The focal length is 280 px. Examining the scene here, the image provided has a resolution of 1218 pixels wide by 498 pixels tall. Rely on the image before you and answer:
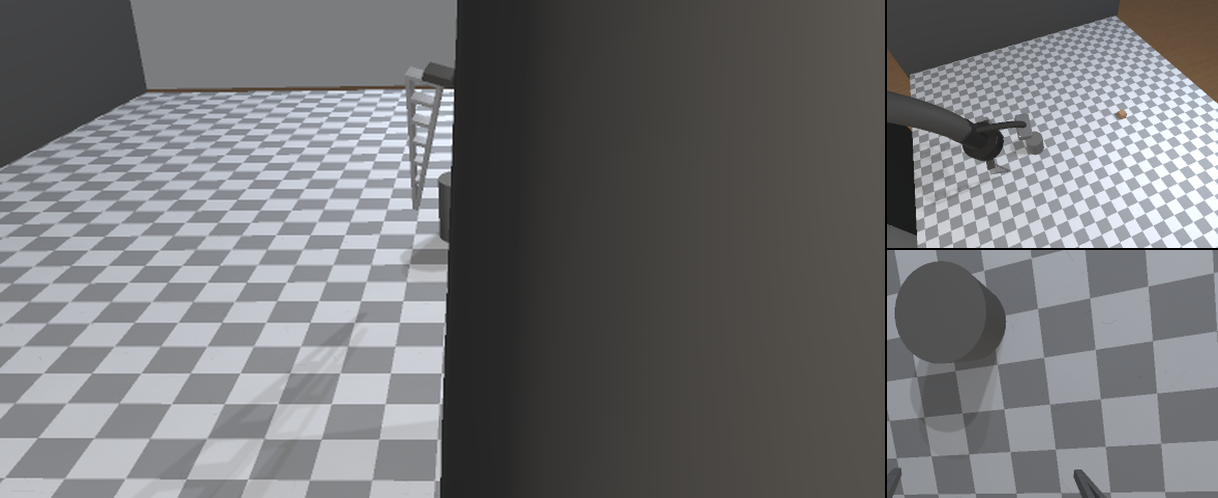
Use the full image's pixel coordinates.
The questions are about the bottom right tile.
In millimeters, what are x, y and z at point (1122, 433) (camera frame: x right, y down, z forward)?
(39, 37, 182)

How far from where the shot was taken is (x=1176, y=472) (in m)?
0.183

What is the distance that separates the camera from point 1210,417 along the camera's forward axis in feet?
0.593

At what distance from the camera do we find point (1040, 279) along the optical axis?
17.6 cm

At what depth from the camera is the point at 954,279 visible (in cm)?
12.7

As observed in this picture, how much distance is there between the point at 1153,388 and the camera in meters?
0.180

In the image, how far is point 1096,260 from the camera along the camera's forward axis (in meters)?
0.175

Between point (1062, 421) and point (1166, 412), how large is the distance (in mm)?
58

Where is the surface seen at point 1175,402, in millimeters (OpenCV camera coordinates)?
(66, 17, 180)

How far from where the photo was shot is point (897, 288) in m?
0.177

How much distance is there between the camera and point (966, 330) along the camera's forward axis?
12.9cm

